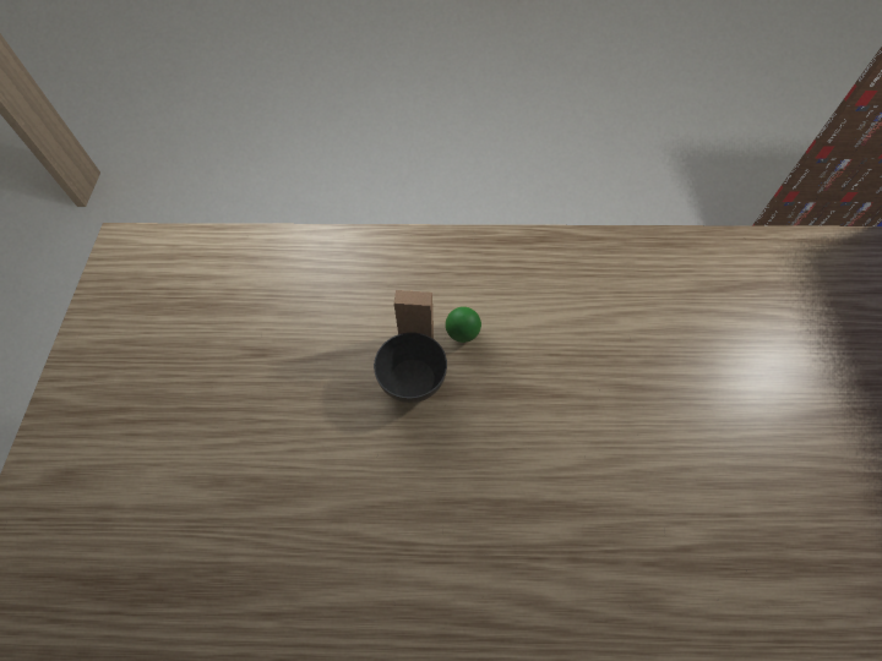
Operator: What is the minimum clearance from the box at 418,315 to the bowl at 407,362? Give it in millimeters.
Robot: 7 mm.
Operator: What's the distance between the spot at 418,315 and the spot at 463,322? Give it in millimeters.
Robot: 95 mm.
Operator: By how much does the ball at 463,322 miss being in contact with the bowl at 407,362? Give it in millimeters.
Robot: 42 mm.
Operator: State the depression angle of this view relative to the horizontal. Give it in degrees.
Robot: 60 degrees.
